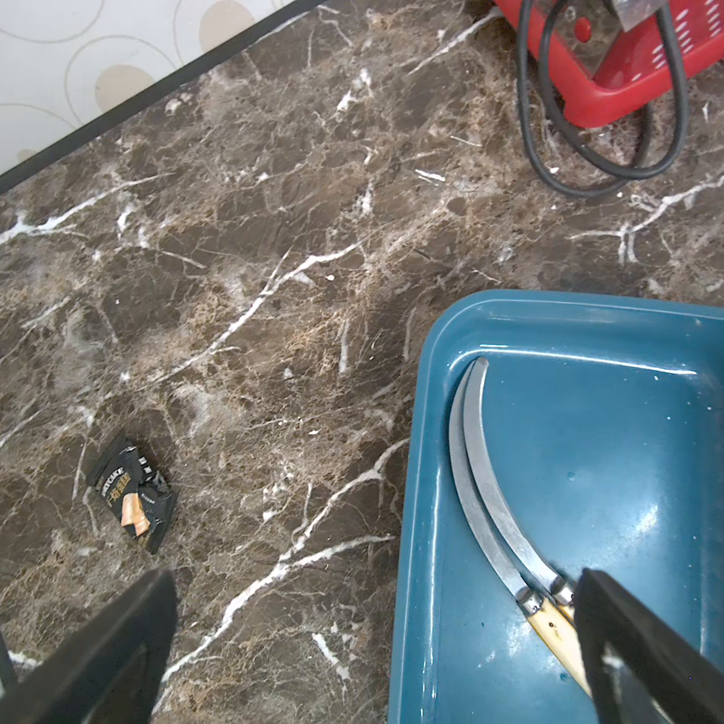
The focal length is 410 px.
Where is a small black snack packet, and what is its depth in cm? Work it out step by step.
Location: (130, 484)
Edges: (101, 454), (167, 528)
Size in pixels = √((167 - 101)² + (528 - 454)²) = 99 px
Real size ≈ 7.8 cm
Distance from the camera = focal length × real size / size in pixels = 410 × 7.8 / 99 = 32.3 cm
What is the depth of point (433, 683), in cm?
29.1
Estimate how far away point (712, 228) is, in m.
0.33
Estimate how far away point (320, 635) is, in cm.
30.5
